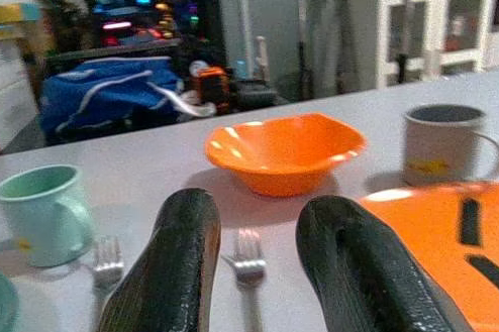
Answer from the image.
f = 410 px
Of the orange bowl @ (282, 155) and the mug @ (41, 200), which is a longer way from the camera?
The orange bowl

What size is the mug @ (41, 200) along its longest edge in cm?
10.0 cm

